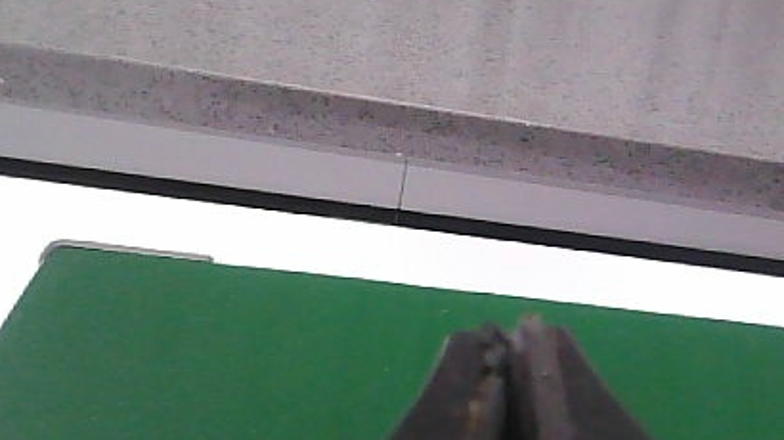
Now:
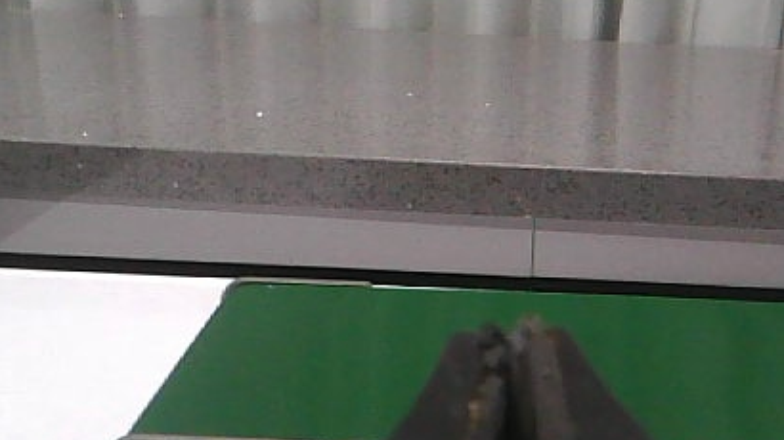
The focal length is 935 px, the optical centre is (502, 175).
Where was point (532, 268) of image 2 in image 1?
[400, 200]
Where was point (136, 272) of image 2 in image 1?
out of view
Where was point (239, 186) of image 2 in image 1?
[77, 90]
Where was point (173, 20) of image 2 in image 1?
out of view
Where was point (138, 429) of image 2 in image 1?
out of view
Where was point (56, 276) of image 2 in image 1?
out of view
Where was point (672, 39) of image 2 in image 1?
out of view
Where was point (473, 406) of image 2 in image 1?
on the gripper
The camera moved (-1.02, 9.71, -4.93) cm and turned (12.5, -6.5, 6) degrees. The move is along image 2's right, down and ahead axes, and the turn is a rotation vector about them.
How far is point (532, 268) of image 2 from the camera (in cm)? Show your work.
Match in image 1: (400, 200)
Lens distortion: small
With the camera's turn undone = (400, 200) rotated by (-12.5, 6.5, -6) degrees = (519, 413)
Parallax in y = 413 − 268 = 145 px
Pixels from centre = 413 − 175 = 238 px
Depth = (focal length × move down − pixels from centre × move ahead) / parallax = (935 × 9.71 − 238 × (-4.93)) / 145 = (9078.85 − (-1173.34)) / 145 = 10252.19 / 145 = 70.7 cm
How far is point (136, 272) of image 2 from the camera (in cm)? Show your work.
Match in image 1: out of view, so can't triangulate
Depth ≈ 69.9 cm
